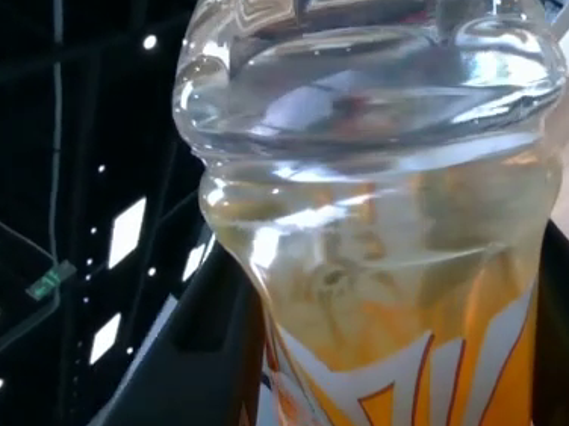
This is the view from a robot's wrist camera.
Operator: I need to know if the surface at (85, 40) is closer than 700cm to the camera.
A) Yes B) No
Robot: A
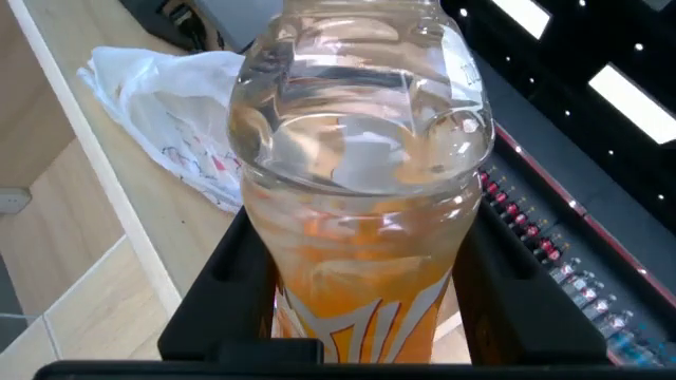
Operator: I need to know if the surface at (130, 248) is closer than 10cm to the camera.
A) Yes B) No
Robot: B
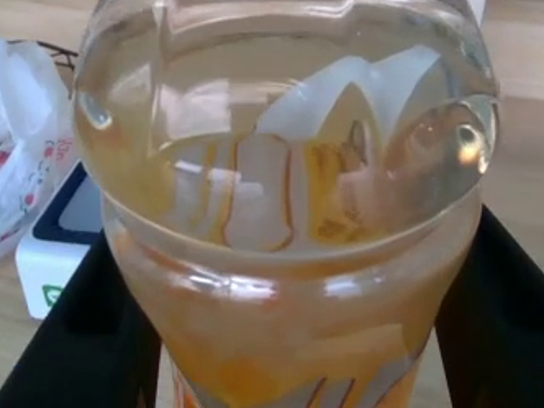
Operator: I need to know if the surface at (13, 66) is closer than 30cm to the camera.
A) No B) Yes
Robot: A
